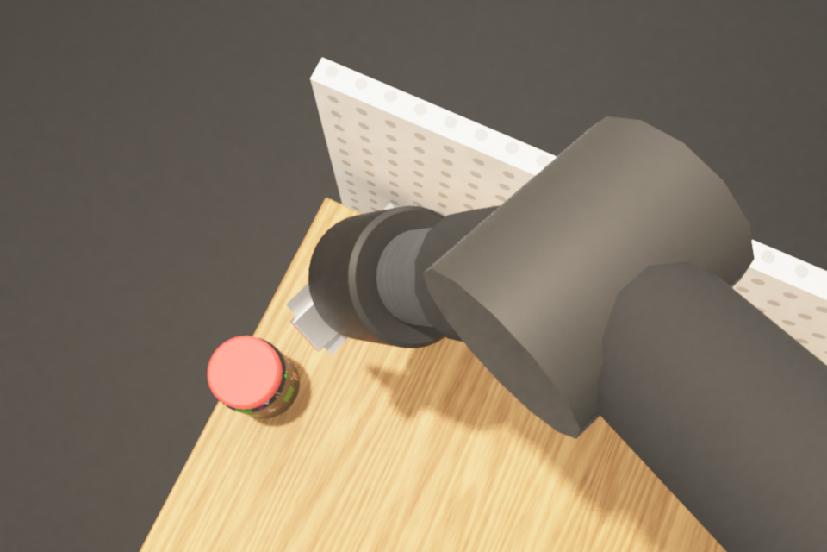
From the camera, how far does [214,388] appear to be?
1.838 feet

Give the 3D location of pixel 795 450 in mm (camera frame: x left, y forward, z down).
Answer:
(-96, 183, 44)

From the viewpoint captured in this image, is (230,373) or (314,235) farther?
(314,235)

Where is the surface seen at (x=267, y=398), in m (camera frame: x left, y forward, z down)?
(0.113, 0.565, 0.095)

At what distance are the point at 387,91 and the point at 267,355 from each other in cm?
22.4

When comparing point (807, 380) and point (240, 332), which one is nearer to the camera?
point (807, 380)

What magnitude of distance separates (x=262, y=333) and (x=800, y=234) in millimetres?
1143

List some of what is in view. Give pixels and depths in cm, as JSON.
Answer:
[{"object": "jar", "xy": [253, 377], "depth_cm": 56.2}]

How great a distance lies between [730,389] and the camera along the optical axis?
0.639 feet

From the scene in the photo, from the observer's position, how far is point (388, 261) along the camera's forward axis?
338 millimetres

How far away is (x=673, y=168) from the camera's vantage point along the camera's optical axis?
225 millimetres

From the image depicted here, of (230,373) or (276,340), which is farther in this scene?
(276,340)

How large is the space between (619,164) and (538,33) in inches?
53.60

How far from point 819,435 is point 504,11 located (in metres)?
1.451

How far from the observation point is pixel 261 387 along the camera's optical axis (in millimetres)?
560

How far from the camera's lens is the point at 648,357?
0.683 feet

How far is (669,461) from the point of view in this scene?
20.5cm

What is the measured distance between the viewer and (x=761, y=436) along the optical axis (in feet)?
0.616
